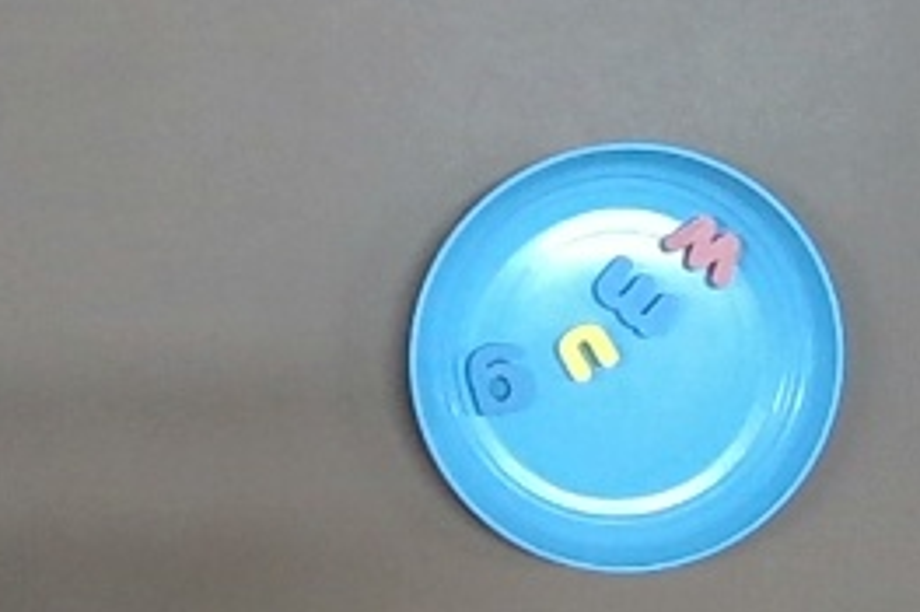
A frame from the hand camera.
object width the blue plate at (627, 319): 19.5 centimetres.
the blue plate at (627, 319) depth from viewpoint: 62.9 centimetres.
